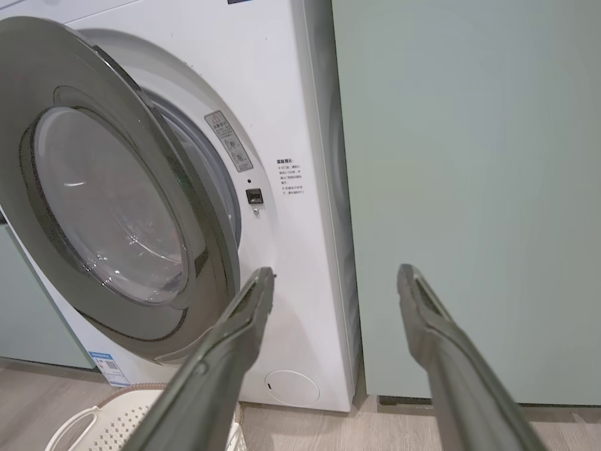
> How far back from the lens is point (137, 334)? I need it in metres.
Roughly 0.541 m
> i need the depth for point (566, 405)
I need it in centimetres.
Roughly 47.7 cm
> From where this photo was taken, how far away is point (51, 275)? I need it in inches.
Roughly 22.3 in
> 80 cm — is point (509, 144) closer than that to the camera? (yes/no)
Yes
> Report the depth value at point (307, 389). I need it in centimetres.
Roughly 58.8 cm
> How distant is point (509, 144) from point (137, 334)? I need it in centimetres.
Roughly 62.4 cm
